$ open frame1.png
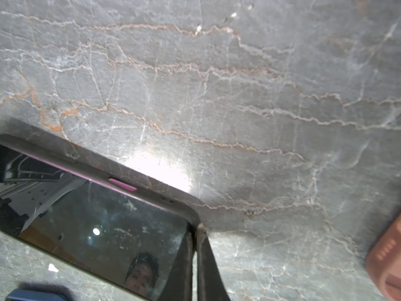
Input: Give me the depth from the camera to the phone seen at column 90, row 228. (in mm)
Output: ~114 millimeters
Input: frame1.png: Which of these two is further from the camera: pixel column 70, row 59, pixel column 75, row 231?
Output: pixel column 75, row 231
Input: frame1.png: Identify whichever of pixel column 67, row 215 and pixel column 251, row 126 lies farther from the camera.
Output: pixel column 67, row 215
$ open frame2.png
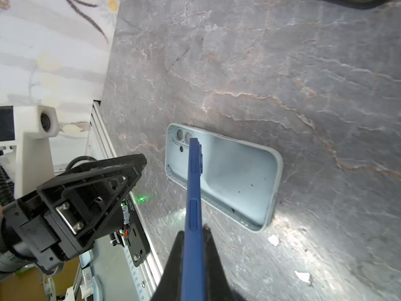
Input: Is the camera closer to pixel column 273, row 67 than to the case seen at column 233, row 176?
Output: yes
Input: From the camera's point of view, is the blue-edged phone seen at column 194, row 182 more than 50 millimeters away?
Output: yes
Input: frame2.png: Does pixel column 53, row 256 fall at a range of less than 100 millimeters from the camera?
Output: no
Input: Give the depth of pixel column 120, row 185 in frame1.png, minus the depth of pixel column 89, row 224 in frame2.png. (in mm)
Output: -57 millimeters
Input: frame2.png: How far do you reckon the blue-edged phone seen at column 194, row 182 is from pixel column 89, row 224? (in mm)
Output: ~126 millimeters
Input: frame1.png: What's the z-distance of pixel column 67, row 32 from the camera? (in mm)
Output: ~85 millimeters
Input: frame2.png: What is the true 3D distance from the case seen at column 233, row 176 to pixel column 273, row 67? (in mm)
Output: ~103 millimeters
